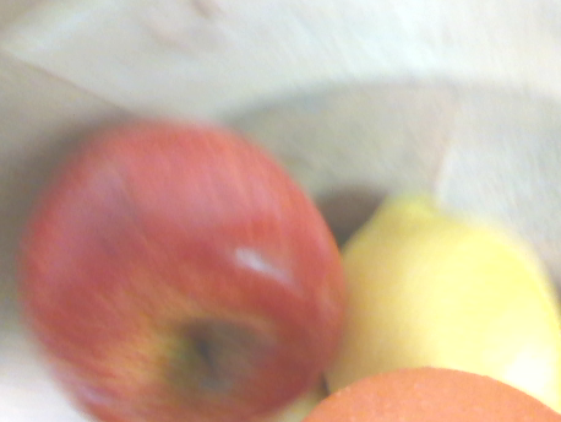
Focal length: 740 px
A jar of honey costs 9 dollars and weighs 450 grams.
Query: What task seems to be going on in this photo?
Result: Picking up or sorting fruit
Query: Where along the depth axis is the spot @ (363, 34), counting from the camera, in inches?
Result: about 7.6 inches
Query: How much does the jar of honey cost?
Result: 9 dollars
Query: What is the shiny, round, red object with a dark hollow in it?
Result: It is an apple.
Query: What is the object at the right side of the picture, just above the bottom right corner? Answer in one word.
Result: Lemon
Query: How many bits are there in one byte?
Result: Eight bits
